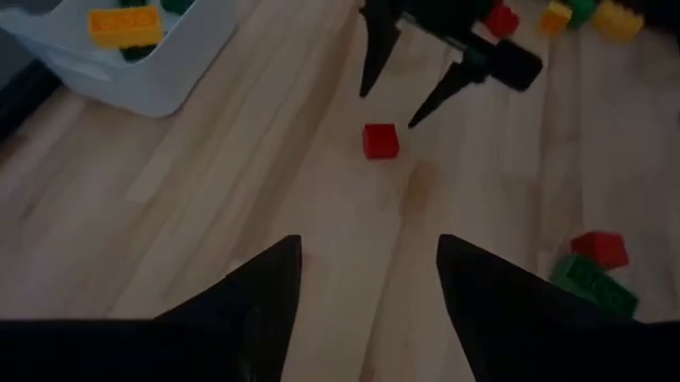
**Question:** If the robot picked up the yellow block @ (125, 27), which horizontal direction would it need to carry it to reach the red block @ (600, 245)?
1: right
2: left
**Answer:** 1

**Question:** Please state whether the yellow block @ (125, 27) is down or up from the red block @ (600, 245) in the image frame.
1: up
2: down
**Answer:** 1

